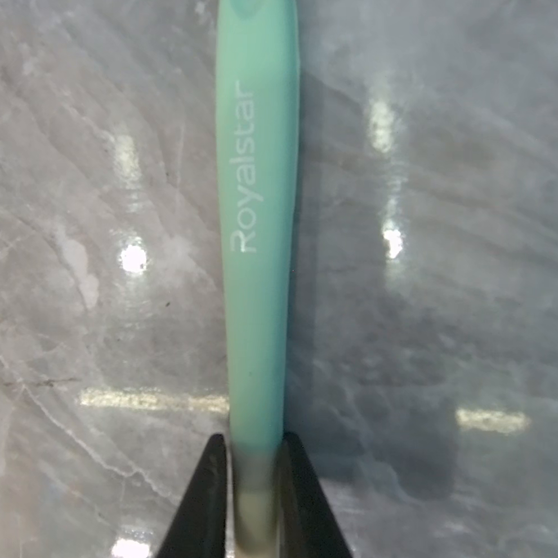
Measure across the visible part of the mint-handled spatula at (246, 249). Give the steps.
Actual span ≈ 1.6 cm
Opposite edges: (222, 249), (290, 249)
Apparent span = 290 − 222 = 68 px
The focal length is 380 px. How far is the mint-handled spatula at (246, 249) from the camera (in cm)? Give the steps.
Distance from the camera = focal length × actual span / apparent span = 380 × 1.6 / 68 = 8.9 cm
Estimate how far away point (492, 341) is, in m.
0.085
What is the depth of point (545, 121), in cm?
8.0
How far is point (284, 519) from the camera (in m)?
0.076
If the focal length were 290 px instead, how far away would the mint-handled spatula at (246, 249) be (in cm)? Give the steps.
Distance from the camera = focal length × actual span / apparent span = 290 × 1.6 / 68 = 6.8 cm
